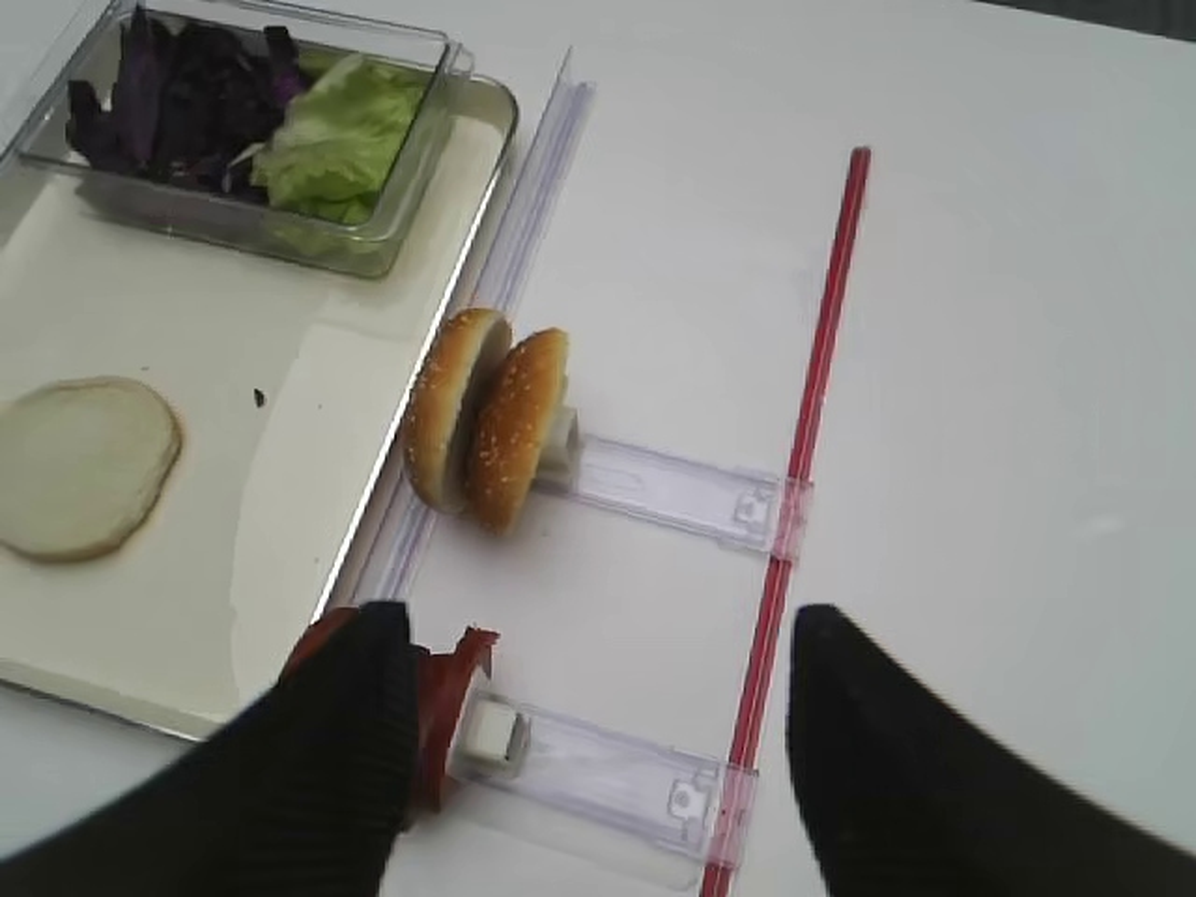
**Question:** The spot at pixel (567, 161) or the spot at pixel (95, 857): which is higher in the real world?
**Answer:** The spot at pixel (95, 857).

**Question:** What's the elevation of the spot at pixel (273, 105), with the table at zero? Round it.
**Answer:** 2 cm.

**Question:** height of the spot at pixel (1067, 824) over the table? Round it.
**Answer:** 33 cm.

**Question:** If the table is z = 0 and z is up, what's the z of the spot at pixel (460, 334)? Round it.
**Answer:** 9 cm.

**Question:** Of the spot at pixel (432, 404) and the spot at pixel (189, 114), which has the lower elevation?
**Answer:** The spot at pixel (189, 114).

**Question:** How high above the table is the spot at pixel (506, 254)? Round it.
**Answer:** 0 cm.

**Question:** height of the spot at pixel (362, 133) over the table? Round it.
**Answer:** 3 cm.

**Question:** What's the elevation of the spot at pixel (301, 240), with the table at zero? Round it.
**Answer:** 2 cm.

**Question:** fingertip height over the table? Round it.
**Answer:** 28 cm.

